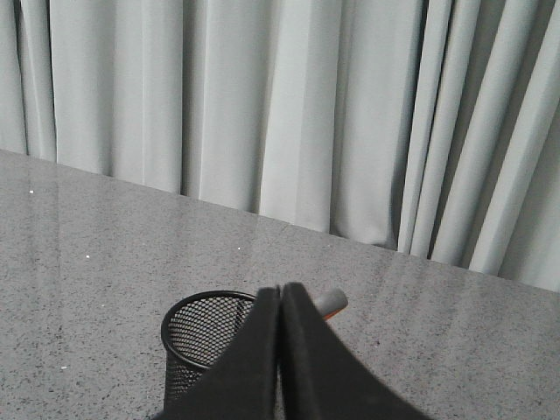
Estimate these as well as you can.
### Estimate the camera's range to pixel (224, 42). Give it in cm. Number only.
68.5

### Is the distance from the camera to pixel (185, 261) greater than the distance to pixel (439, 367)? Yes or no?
yes

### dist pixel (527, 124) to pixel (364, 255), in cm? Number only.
30.2

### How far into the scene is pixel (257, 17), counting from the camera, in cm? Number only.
68.7

